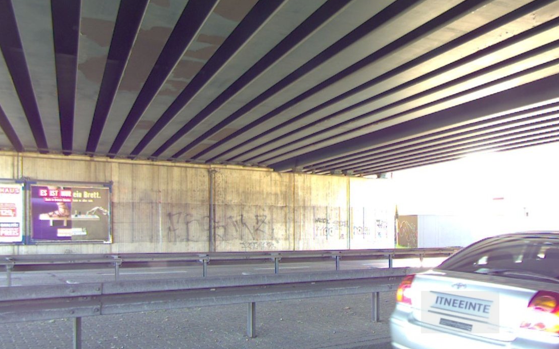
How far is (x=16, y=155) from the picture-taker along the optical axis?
74.6ft

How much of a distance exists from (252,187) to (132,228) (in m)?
7.35

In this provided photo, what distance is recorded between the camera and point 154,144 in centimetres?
2631

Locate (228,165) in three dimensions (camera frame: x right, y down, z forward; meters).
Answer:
(-2.89, -0.48, 28.31)

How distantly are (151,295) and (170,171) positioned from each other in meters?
22.2

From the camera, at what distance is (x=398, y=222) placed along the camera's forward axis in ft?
126

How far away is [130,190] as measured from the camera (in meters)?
25.2

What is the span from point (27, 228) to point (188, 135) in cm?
874

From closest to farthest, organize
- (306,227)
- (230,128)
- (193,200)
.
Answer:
(230,128), (193,200), (306,227)

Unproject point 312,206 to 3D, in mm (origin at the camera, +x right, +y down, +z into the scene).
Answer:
(2044, 1949, 31086)

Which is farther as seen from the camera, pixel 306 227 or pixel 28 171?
pixel 306 227

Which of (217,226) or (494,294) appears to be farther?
(217,226)

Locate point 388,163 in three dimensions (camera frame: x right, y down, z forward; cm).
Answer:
(698, -62, 3231)

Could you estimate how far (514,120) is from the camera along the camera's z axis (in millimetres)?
18822

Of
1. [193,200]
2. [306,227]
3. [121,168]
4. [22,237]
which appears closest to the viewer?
[22,237]

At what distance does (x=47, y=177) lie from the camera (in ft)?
74.5

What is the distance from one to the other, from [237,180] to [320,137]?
23.4ft

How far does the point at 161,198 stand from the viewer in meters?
26.1

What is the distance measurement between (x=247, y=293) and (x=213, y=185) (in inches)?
892

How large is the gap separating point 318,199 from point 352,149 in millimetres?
5314

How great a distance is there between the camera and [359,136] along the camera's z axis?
81.6ft

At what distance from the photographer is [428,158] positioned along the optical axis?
1202 inches
